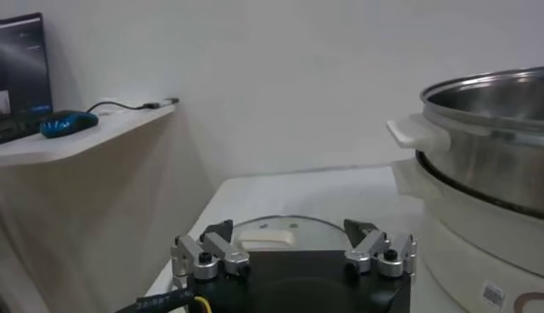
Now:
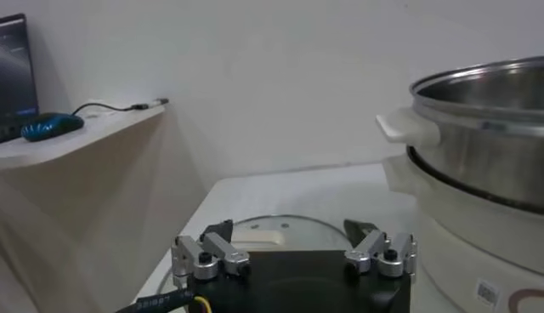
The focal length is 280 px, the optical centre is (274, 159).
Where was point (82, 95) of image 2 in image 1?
[94, 93]
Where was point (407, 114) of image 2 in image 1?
[418, 120]
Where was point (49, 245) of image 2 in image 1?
[58, 239]
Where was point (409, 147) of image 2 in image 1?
[418, 152]
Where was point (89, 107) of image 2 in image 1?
[103, 105]
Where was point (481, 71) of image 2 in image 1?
[491, 78]
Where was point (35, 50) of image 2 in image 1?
[50, 49]
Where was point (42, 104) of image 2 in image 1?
[56, 101]
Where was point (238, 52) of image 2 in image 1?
[249, 54]
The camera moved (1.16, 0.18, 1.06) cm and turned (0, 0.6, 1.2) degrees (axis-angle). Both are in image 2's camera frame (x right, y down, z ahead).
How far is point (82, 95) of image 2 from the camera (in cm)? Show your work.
Same point in image 1: (94, 93)
Lens distortion: small
Corrected for the turn = (94, 93) rotated by (0, -0.6, -1.2) degrees = (88, 96)
Disparity in x = 88 - 82 = 6 px, too small to triangulate
Estimated depth ≈ 72.0 cm
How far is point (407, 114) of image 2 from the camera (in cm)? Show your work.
Same point in image 1: (418, 120)
Lens distortion: small
Corrected for the turn = (418, 120) rotated by (0, -0.6, -1.2) degrees = (413, 117)
Disparity in x = 413 - 407 = 6 px, too small to triangulate
Estimated depth ≈ 29.8 cm
